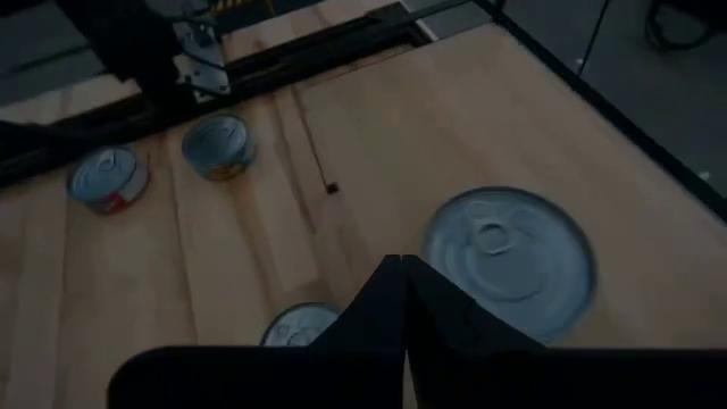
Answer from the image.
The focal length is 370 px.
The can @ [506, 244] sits 19 cm from the camera.
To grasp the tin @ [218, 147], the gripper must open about 8 cm.
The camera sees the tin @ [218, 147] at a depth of 45 cm.
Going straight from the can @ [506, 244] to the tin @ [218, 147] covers 38 cm.
